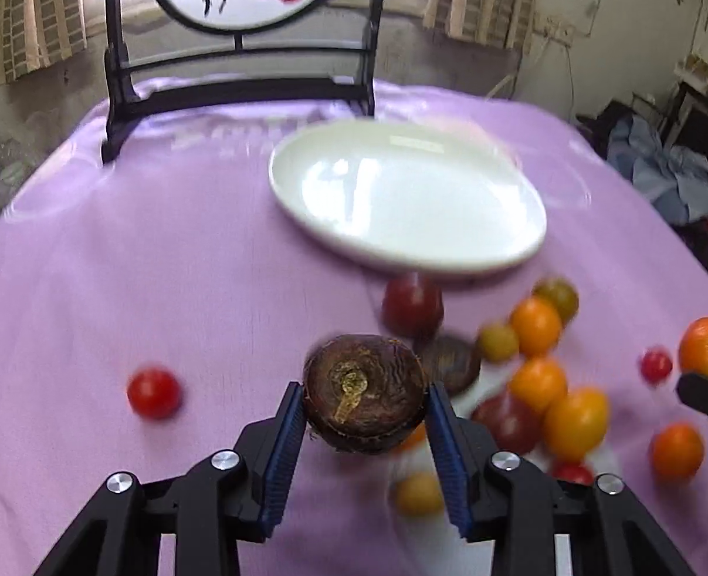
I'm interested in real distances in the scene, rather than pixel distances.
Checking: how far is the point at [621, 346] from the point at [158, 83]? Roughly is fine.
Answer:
About 74cm.
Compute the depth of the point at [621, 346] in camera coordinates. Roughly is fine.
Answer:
About 24cm.
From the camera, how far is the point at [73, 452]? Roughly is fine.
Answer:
About 14cm.
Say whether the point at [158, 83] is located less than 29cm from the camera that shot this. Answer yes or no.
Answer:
No.
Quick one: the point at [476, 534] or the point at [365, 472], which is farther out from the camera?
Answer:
The point at [365, 472].
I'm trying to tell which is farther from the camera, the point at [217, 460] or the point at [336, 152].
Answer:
The point at [336, 152].
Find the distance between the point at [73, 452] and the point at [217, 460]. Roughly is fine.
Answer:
About 15cm.
